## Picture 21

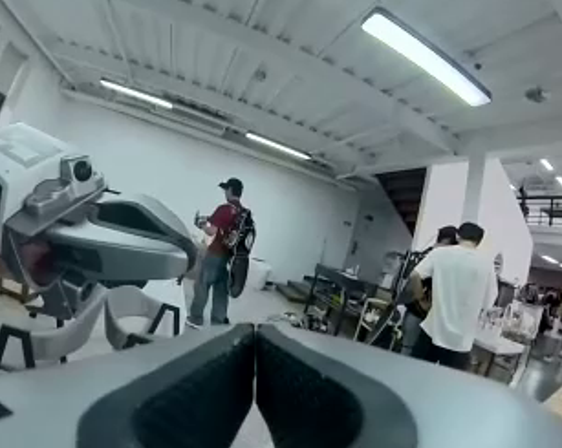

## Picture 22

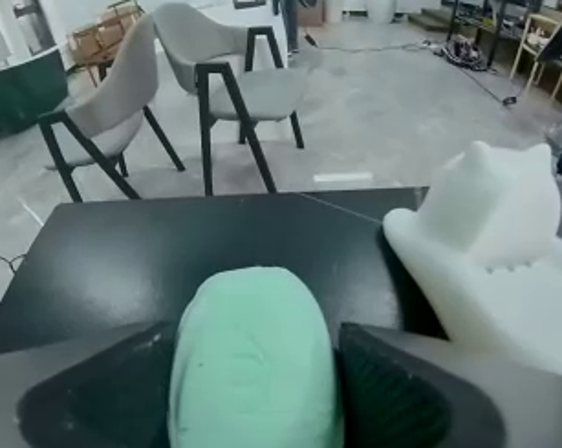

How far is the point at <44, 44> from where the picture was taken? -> 2.54 m
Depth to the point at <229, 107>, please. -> 0.90 m
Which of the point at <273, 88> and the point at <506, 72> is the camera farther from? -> the point at <506, 72>
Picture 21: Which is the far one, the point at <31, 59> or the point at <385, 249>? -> the point at <385, 249>
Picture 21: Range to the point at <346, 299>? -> 3.75 m
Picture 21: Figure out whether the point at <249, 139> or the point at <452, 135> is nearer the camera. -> the point at <452, 135>
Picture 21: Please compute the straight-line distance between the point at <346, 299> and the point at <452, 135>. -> 2.54 m
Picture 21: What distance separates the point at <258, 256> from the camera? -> 5.16 m
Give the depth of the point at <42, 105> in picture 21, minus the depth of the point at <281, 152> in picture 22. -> 1.87 m
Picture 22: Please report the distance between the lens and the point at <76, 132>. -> 0.65 m
